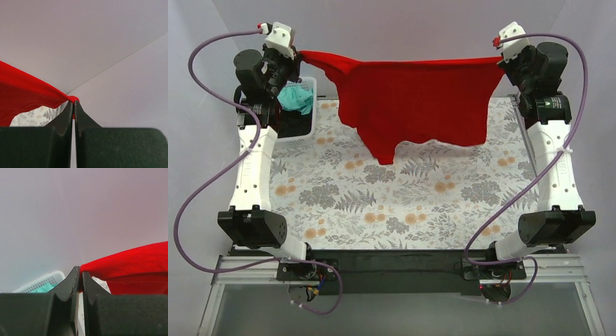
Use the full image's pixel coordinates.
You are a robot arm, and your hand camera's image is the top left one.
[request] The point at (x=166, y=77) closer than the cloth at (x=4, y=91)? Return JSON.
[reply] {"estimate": false}
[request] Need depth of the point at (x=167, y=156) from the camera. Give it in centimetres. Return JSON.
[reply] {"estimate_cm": 3.1}
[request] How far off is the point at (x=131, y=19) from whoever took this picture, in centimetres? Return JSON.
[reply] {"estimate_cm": 40.4}
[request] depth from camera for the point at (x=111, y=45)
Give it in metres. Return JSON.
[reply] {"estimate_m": 0.477}
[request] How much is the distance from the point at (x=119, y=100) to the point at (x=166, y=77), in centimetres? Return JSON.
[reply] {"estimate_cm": 14.7}
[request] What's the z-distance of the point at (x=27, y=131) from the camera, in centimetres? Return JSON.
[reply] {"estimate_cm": 3.2}
